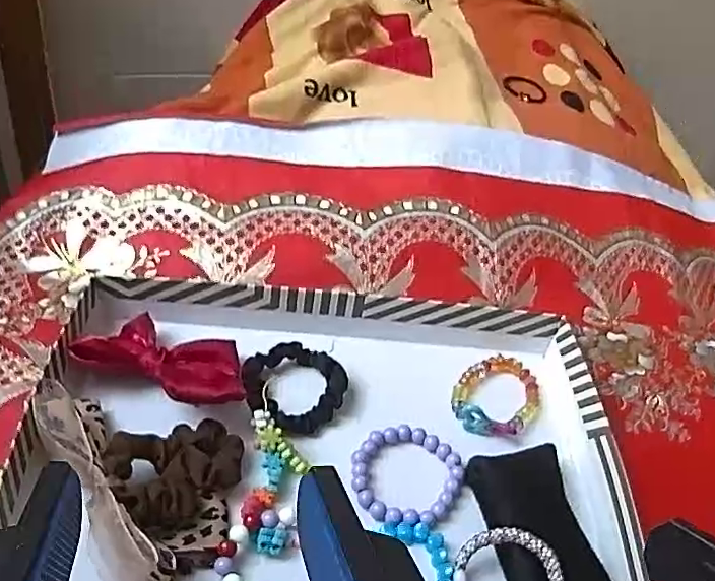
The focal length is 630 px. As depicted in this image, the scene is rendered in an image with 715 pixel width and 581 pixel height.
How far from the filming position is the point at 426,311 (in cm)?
42.1

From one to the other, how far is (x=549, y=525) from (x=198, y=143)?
0.40 metres

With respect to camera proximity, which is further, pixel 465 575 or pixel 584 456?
pixel 584 456

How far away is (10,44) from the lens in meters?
0.67

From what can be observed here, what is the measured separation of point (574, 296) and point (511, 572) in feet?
0.91

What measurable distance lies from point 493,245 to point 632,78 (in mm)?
555

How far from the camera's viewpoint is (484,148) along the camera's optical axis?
1.818ft

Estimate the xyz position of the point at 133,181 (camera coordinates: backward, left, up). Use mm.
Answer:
(-486, 180, 92)

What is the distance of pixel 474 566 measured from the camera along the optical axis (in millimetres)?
306

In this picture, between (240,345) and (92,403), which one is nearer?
(92,403)

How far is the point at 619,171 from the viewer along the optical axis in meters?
0.58

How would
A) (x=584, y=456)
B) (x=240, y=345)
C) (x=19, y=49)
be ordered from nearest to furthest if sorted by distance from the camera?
(x=584, y=456)
(x=240, y=345)
(x=19, y=49)

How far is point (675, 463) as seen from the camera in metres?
0.39

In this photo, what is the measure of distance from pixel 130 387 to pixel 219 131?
0.26 meters

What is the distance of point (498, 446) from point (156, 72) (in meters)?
0.69

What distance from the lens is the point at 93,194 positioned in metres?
0.48

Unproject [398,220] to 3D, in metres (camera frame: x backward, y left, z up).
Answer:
(-0.503, -0.034, 0.055)

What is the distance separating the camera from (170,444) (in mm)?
312

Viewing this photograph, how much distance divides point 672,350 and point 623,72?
45.5 centimetres

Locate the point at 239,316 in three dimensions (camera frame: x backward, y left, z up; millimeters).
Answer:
(-412, 79, -17)

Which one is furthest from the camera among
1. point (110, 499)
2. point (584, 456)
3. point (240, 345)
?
point (240, 345)

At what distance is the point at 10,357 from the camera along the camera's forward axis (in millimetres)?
366

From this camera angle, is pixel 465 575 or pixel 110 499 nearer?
pixel 110 499
